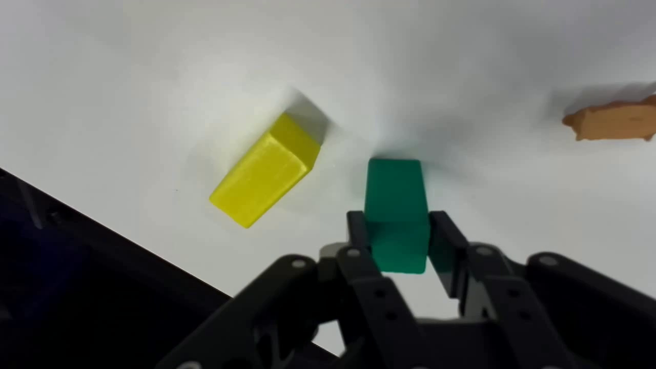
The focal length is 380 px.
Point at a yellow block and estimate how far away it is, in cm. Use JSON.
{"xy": [262, 175], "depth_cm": 19.7}
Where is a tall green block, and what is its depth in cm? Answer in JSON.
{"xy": [394, 189], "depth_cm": 18.5}
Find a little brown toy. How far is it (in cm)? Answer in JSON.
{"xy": [614, 122], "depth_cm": 17.3}
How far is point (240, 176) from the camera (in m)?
0.201
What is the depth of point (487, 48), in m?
0.177
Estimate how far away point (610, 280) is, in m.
0.110
